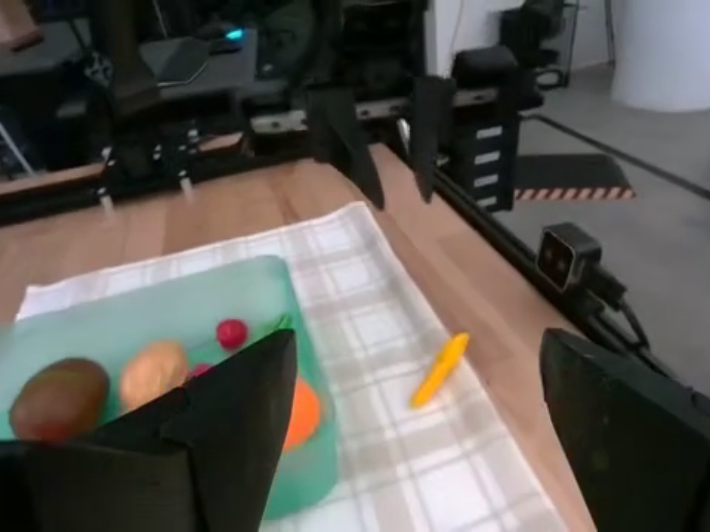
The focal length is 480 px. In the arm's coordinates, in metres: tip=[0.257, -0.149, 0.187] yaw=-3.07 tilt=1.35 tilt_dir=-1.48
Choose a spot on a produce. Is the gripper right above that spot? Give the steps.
Produce: pixel (58, 405)
Spot straight below the gripper: below the picture
Offset right in the picture ≈ -0.230 m
Offset up in the picture ≈ 0.130 m
Picture right, in the arm's axes = (cos(yaw), sin(yaw)) = (cos(-3.07), sin(-3.07)) = (-0.997, -0.072)
Picture up, in the arm's axes = (-sin(yaw), cos(yaw)) = (0.072, -0.997)
Move = offset right · picture right + offset up · picture up = -0.230 · (-0.997, -0.072) + 0.130 · (0.072, -0.997) = (0.239, -0.113) m
Goal = tip + move = (0.257, -0.149) + (0.239, -0.113) = (0.496, -0.262) m
Distance to move = √(0.239² + (-0.113)²) = 0.264 m
Lined up (within 0.02 m)? 0.264 ≥ 0.02, so no
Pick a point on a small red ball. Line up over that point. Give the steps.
Small red ball: pixel (232, 330)
Spot straight below the gripper: below the picture
Offset right in the picture ≈ -0.140 m
Offset up in the picture ≈ 0.217 m
Picture right, in the arm's axes = (cos(yaw), sin(yaw)) = (cos(-3.07), sin(-3.07)) = (-0.997, -0.072)
Picture up, in the arm's axes = (-sin(yaw), cos(yaw)) = (0.072, -0.997)
Move = offset right · picture right + offset up · picture up = -0.140 · (-0.997, -0.072) + 0.217 · (0.072, -0.997) = (0.155, -0.206) m
Goal = tip + move = (0.257, -0.149) + (0.155, -0.206) = (0.412, -0.355) m
Distance to move = √(0.155² + (-0.206)²) = 0.258 m
Lined up before moving (within 0.02 m)? 0.258 ≥ 0.02, so no
